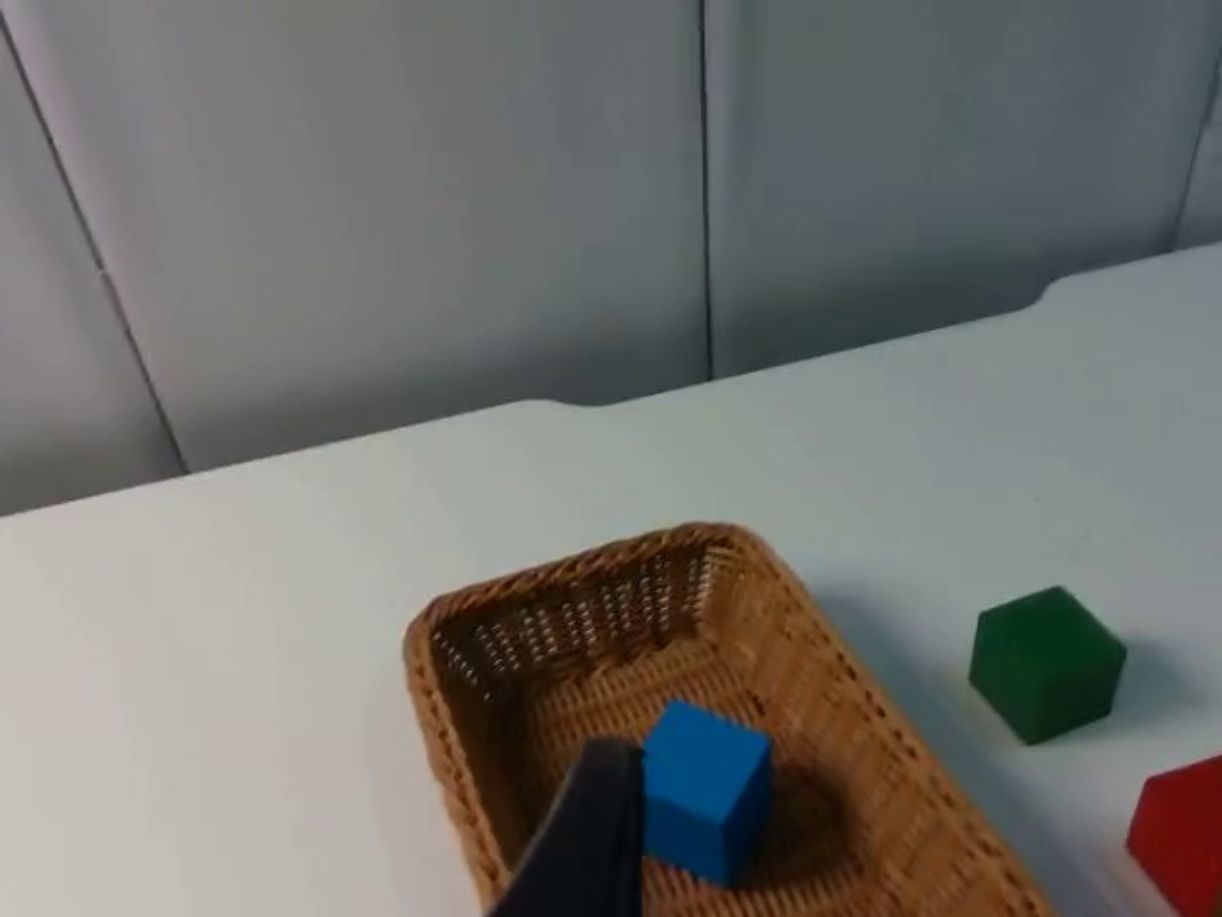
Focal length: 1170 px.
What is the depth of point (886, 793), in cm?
51.1
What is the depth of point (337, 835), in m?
0.565
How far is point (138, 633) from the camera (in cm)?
68.3
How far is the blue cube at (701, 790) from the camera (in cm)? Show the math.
Real span ≈ 6.7 cm
Edges: (672, 863), (730, 722)
Apparent span = √((730 - 672)² + (863 - 722)²) = 152 px
Distance from the camera = focal length · real span / apparent span = 1170 · 6.7 / 152 = 51.6 cm
